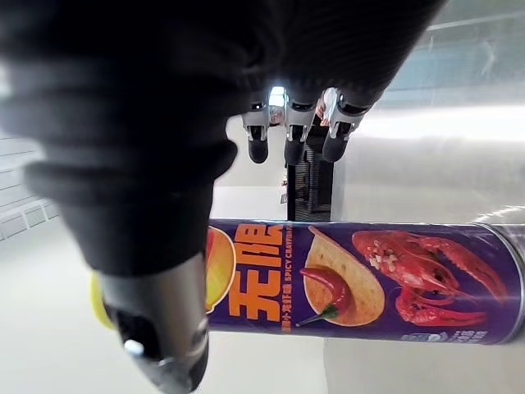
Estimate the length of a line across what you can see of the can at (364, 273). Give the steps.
Physical size ≈ 5.8 cm
Opposite edges: (363, 339), (365, 223)
Apparent size = √((365 − 363)² + (339 − 223)²) = 116 px
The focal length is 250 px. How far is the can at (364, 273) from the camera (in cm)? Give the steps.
Depth = focal length × physical size ÷ apparent size = 250 × 5.8 ÷ 116 = 12.5 cm
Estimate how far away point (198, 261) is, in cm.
7.0
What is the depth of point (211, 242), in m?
0.131
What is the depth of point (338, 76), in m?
0.076
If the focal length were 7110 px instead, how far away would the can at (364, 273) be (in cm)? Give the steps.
Depth = focal length × physical size ÷ apparent size = 7110 × 5.8 ÷ 116 = 355.5 cm
